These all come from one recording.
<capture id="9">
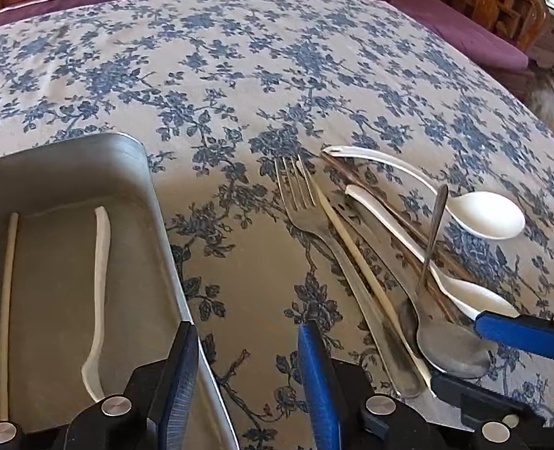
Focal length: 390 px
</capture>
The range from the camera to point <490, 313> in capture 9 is 7.4 inches.
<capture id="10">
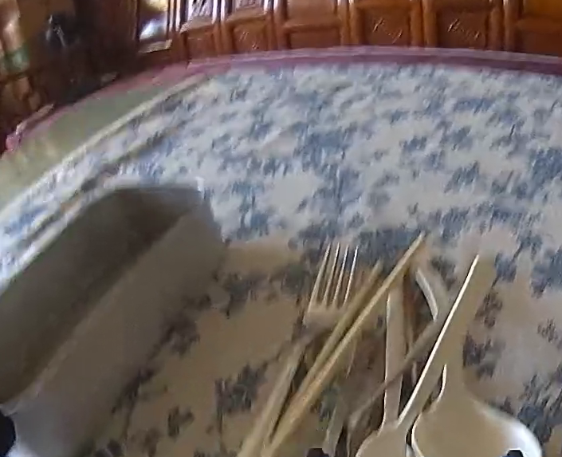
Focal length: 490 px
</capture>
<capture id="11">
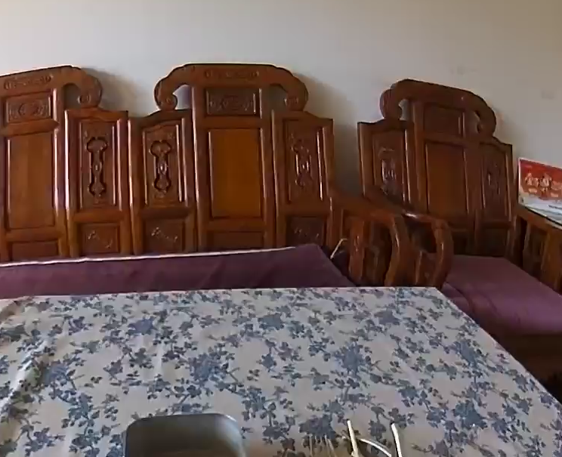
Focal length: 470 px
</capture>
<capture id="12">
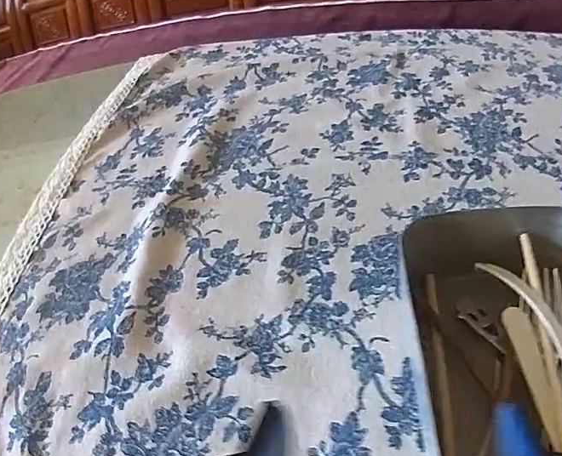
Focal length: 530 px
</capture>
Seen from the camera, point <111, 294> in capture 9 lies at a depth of 8.0 inches.
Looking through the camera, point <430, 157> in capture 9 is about 13.3 inches away.
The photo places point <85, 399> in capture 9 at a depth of 6.4 inches.
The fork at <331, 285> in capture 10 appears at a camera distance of 12.3 inches.
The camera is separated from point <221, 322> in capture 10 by 12.1 inches.
